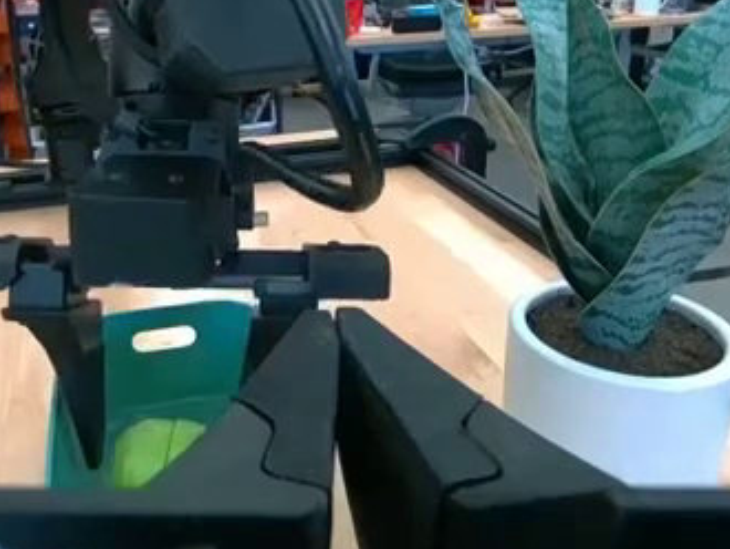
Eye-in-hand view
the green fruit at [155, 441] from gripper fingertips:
0.224 m.
